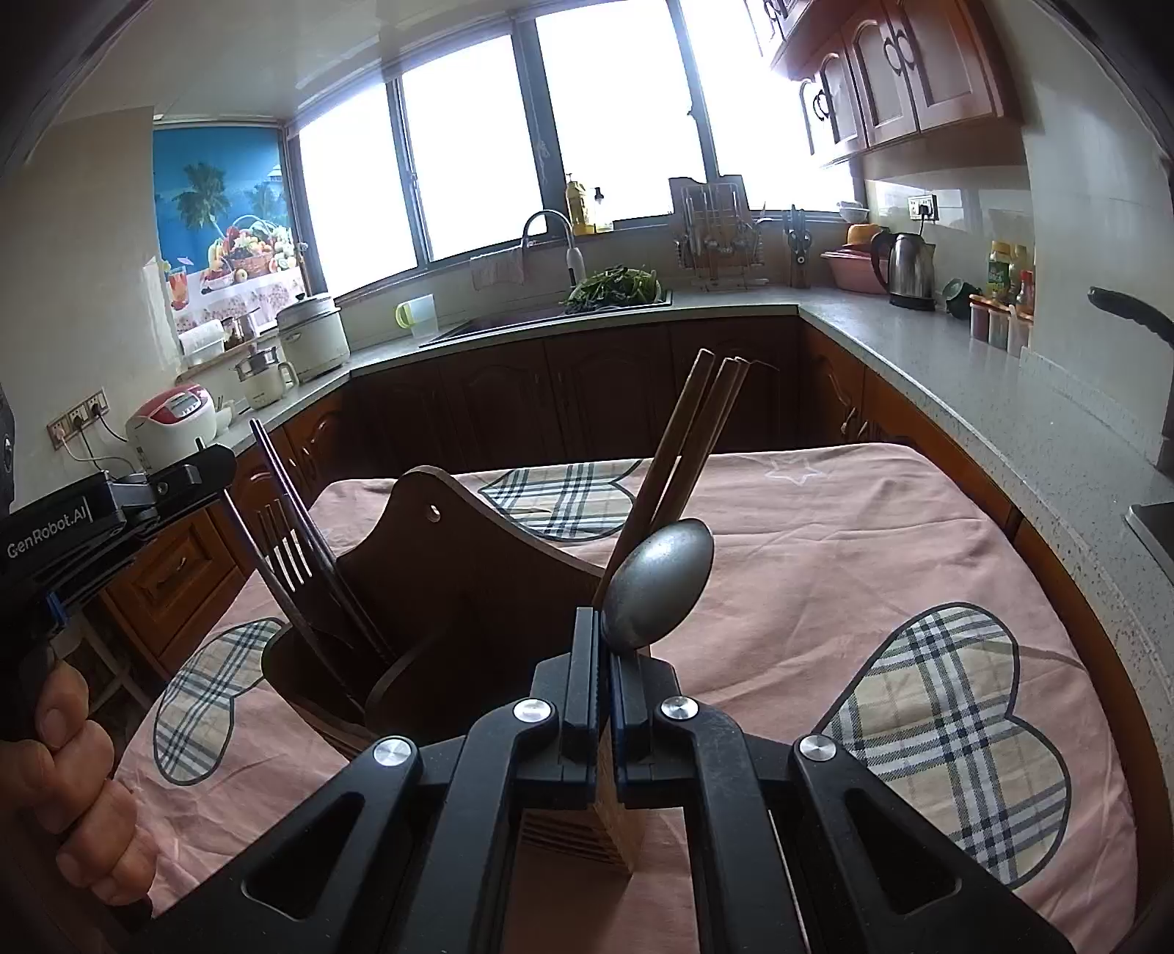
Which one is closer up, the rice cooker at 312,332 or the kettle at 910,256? Looks like the kettle.
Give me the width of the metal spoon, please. About 1.9 cm, judging by the image.
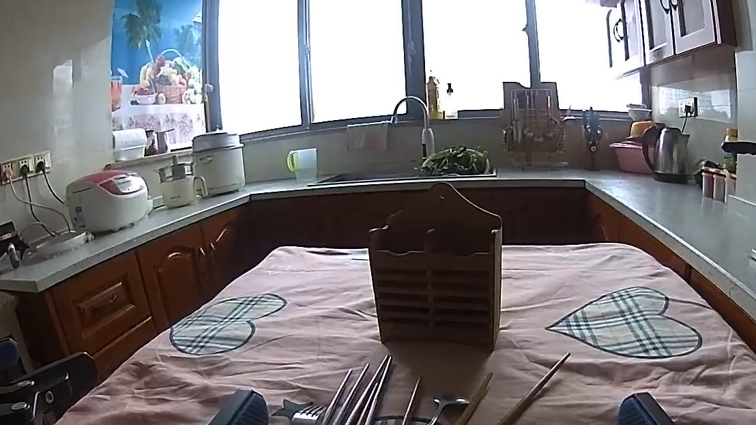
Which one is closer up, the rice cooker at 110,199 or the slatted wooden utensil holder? Looks like the slatted wooden utensil holder.
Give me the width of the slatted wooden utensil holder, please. About 15.1 cm, judging by the image.
